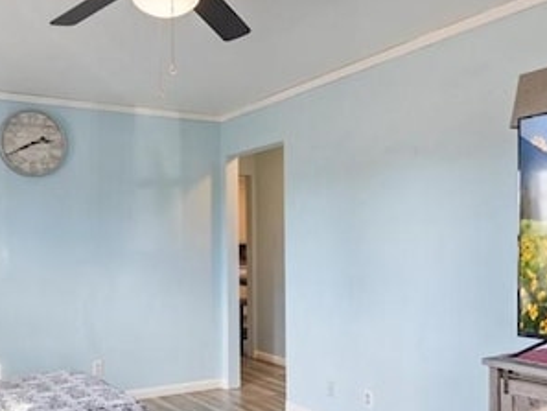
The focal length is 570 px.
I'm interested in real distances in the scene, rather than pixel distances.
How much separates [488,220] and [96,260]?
290 centimetres

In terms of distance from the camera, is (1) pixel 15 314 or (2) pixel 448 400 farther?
(1) pixel 15 314

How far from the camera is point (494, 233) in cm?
308

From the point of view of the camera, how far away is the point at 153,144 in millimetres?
4863

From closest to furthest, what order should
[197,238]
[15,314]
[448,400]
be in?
[448,400] → [15,314] → [197,238]

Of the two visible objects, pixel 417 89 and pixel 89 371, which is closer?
pixel 417 89

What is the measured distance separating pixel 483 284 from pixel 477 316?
0.17 m

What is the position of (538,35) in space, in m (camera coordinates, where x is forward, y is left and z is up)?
(2.98, -1.22, 0.78)

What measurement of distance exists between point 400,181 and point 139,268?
2.28 meters

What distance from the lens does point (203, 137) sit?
5134mm

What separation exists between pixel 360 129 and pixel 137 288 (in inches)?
87.0

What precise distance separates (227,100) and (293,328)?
1874 millimetres

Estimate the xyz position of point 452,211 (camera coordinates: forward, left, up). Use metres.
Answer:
(3.29, -0.95, -0.05)

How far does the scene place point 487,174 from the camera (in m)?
3.14

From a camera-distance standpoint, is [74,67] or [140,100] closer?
[74,67]

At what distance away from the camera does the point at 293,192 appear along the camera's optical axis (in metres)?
4.40

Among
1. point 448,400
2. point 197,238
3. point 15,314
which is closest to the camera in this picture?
point 448,400

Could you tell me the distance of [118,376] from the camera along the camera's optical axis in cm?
451

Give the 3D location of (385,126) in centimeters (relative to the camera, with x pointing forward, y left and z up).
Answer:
(370, -66, 47)

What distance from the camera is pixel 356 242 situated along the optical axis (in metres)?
3.87

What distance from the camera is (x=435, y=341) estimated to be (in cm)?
331

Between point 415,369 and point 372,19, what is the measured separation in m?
1.95

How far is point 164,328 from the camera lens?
4788 mm
